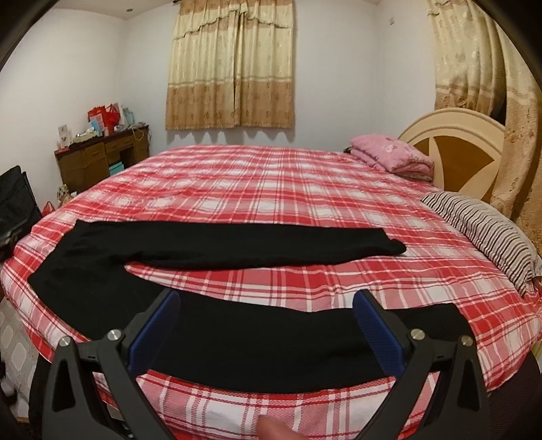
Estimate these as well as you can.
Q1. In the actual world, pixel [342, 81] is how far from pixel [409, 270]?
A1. 2.29m

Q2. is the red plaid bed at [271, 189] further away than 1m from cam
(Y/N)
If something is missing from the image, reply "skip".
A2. N

